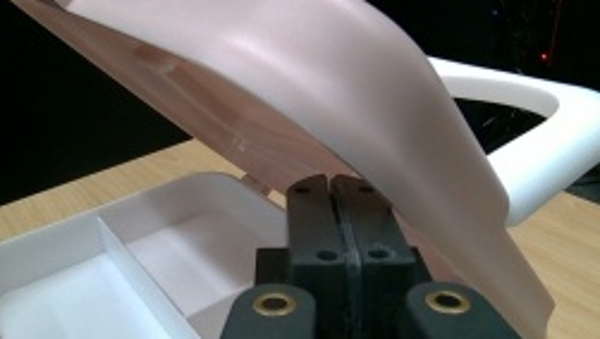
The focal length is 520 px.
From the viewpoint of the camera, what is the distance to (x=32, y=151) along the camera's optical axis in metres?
0.97

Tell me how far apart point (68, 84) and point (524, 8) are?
162.8cm

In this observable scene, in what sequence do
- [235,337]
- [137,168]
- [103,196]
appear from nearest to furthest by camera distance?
[235,337]
[103,196]
[137,168]

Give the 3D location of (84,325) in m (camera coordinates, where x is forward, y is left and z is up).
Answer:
(0.239, 0.101, -0.074)

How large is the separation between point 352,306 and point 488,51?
170.1 cm

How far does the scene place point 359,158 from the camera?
0.263 feet

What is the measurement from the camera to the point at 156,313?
9.43 inches

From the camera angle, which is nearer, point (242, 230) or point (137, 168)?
point (242, 230)

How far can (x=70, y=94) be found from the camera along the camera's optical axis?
0.99m

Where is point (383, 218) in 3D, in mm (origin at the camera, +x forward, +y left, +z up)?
(95, -15, -9)

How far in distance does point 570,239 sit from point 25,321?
0.42 m

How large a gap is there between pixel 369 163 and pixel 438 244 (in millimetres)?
25

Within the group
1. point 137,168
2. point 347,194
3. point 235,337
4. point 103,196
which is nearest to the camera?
point 235,337

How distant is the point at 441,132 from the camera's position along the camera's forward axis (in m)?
0.09

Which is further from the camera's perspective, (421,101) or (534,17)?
(534,17)

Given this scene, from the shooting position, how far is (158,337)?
9.14 inches

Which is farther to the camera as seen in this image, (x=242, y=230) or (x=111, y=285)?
(x=242, y=230)

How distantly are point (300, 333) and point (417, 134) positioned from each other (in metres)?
0.04

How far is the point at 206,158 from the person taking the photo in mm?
623

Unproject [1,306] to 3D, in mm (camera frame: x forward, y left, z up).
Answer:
(251, 148, -68)

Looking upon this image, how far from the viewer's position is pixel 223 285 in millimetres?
259

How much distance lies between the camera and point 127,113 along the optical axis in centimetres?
108.6
